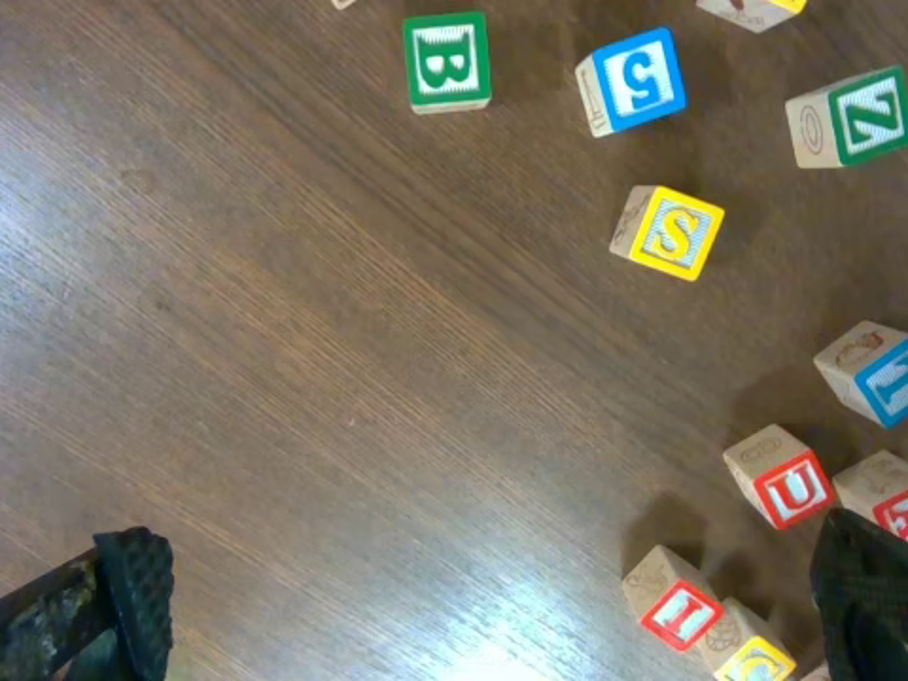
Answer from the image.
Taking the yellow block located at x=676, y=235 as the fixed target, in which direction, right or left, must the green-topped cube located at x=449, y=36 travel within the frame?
Right.

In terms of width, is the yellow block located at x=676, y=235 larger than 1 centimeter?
Yes.

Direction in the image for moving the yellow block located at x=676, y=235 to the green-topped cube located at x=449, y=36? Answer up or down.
Up.

